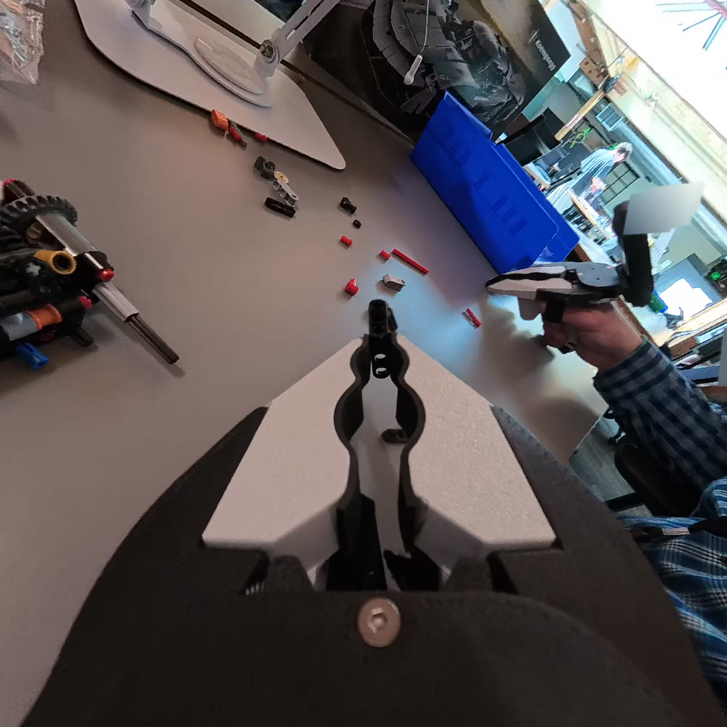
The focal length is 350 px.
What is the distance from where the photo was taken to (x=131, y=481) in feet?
0.42

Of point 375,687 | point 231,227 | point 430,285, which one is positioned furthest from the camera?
point 430,285

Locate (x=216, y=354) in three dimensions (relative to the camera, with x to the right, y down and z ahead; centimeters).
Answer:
(-7.0, -0.4, 17.5)

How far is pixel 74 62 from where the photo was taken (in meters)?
0.23

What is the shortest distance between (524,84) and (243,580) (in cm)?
86.8

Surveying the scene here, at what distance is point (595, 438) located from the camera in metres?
2.60

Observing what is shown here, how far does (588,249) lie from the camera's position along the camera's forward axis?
173.2cm

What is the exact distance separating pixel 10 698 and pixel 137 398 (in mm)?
88

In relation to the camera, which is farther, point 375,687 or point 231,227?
point 231,227

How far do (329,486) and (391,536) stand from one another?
0.12 meters

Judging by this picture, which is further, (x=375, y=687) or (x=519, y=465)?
(x=519, y=465)

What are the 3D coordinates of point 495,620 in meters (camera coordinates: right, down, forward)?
(0.018, 0.036, 0.047)

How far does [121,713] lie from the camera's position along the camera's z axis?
0.04 meters

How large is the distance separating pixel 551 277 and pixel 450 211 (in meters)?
0.22

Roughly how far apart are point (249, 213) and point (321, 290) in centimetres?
7.2

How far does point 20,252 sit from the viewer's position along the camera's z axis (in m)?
0.12

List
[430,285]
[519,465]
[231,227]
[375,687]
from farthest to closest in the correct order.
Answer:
[430,285] > [231,227] > [519,465] > [375,687]

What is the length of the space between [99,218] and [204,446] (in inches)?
4.92

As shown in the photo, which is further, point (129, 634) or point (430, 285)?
point (430, 285)

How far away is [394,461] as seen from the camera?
205 mm

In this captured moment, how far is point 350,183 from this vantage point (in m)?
0.40

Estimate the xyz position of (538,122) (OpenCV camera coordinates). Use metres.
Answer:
(0.995, -1.358, 2.003)

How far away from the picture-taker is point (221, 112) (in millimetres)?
292
